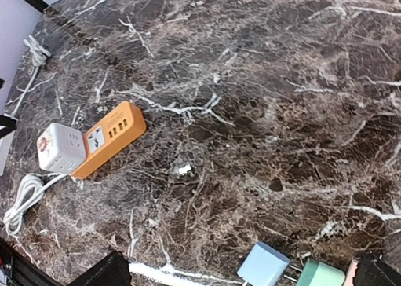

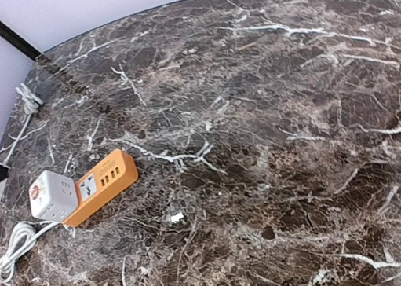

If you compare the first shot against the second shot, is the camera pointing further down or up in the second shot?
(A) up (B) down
(A)
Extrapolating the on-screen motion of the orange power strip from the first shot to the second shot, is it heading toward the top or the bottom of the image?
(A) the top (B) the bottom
(B)
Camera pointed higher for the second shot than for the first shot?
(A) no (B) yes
(B)
